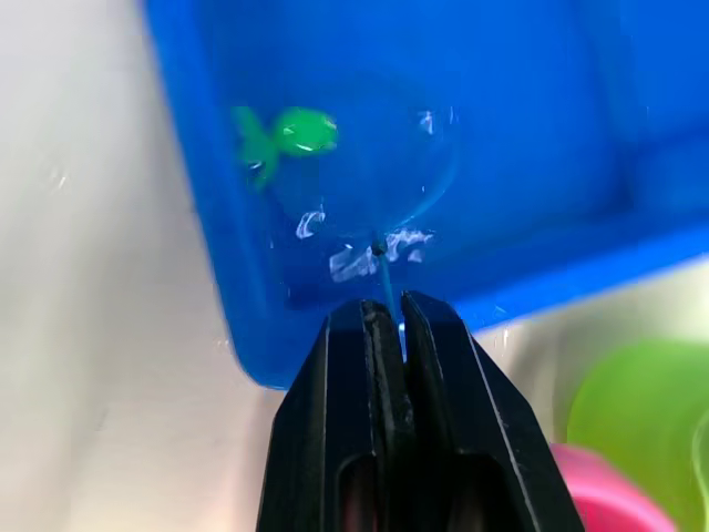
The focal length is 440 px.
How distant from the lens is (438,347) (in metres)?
0.068

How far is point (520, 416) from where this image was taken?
61mm

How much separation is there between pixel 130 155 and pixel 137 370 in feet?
0.297

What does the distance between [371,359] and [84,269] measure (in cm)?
15.9

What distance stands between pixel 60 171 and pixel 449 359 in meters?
0.186

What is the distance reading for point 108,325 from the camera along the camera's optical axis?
17.9cm

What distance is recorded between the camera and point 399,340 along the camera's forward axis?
0.078 metres

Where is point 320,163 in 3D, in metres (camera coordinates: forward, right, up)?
(0.173, -0.013, 0.040)

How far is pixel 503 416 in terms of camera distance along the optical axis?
0.060 m

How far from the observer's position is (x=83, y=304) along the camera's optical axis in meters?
0.178

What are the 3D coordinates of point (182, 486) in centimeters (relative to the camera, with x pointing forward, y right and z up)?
(18.1, -7.3, -9.4)

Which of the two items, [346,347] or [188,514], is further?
[188,514]

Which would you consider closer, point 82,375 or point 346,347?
point 346,347

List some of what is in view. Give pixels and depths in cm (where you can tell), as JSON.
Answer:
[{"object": "green fish", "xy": [290, 134], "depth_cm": 16.8}, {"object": "net", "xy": [382, 188]}]

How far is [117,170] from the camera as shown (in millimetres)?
182

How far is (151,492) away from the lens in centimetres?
17.9

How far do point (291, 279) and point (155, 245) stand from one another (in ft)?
0.200

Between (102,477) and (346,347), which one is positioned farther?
(102,477)
